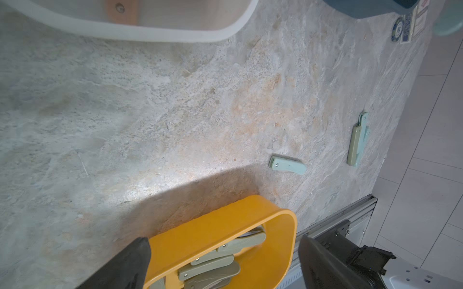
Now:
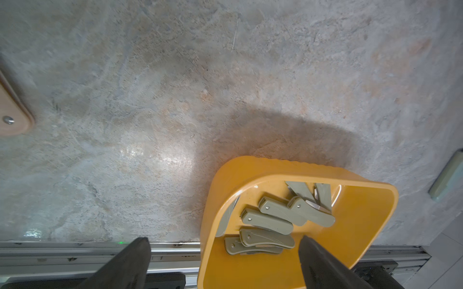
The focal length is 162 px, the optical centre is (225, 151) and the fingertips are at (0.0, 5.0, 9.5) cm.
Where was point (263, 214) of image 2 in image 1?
[196, 265]
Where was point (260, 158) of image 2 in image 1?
[171, 229]
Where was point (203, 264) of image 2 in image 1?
out of view
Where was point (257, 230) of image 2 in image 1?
[199, 276]
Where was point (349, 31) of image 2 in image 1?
[198, 106]
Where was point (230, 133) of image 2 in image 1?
[128, 228]
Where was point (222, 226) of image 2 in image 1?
out of view
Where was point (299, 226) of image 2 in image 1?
[238, 252]
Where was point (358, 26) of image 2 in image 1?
[205, 99]
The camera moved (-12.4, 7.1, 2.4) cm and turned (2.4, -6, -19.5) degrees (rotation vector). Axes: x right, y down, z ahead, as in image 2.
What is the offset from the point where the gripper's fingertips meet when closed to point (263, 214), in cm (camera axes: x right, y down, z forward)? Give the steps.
Same point in image 1: (196, 265)
Lens distortion: small
Corrected for the turn = (196, 265) rotated by (-2.4, 6, 19.5) degrees = (175, 259)
Shift in x = 175 - 263 = -88 px
Pixels from centre = 175 - 225 = -50 px
Depth = (focal length × move right - pixels from centre × move ahead) / shift = (162 × (-12.4) - (-50) × 2.4) / (-88) = (-2008.8 - (-120)) / (-88) = -1888.8 / (-88) = 21.5 cm
Right of the camera ≈ 5.0 cm
Down from the camera ≈ 7.8 cm
Offset = (right, down, depth) - fingertips = (5.0, 7.8, 21.5) - (0.0, 5.0, 9.5) = (5.0, 2.8, 12.0) cm
Between the fingers? no
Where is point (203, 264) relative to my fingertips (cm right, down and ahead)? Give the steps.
Same point in image 1: out of view, so can't triangulate
Depth by eye ≈ 14.4 cm
Right of the camera ≈ -1.9 cm
Down from the camera ≈ 9.4 cm
Offset = (right, down, depth) - fingertips = (-1.9, 9.4, 14.4) - (0.0, 5.0, 9.5) = (-1.9, 4.4, 4.9) cm
Between the fingers? no
